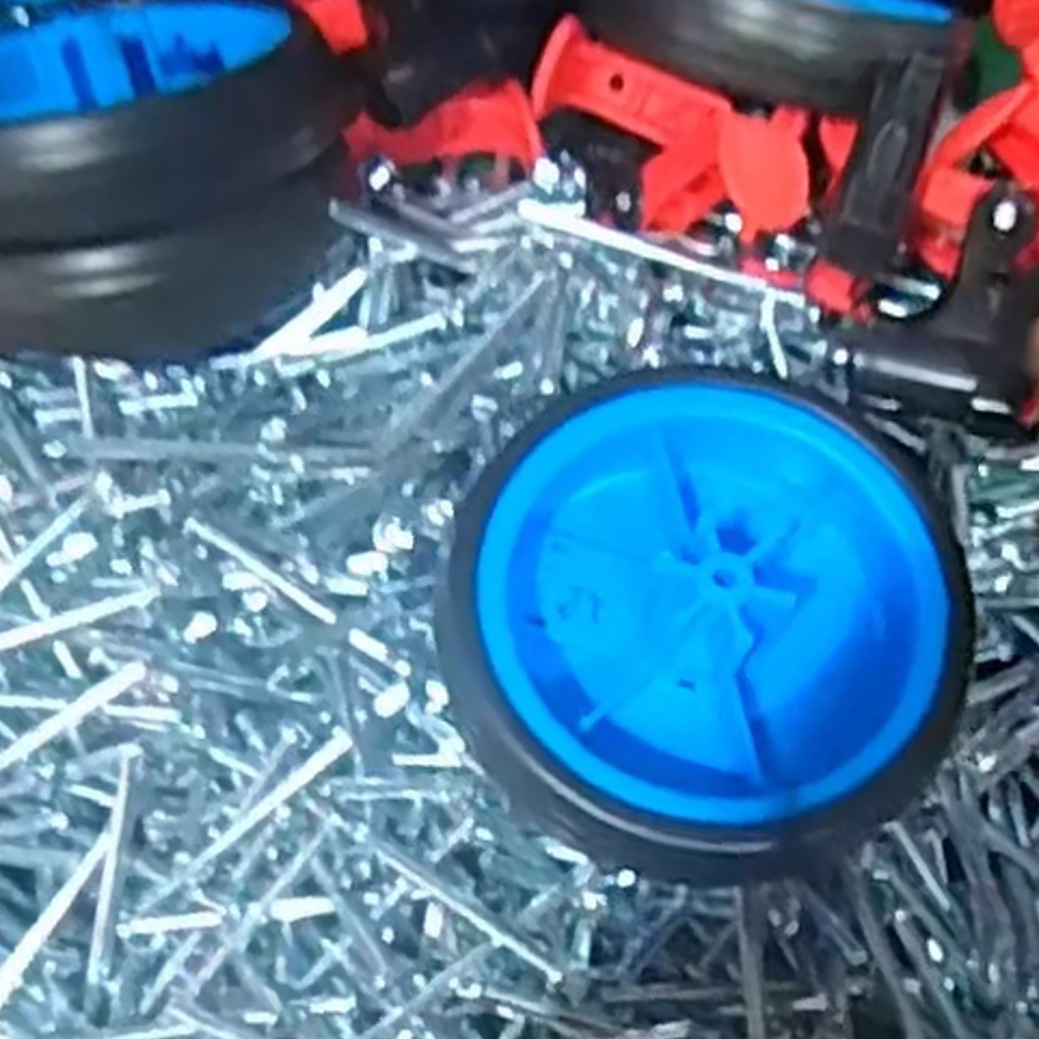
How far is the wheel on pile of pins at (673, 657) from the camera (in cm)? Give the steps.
Edge pixels: (436, 628), (974, 628)
Physical size ≈ 13.6 cm
Size in the image = 974 − 436 = 538 px
Focal length ≈ 1440 px
Distance = focal length × physical size / size in the image = 1440 × 13.6 / 538 = 36.4 cm
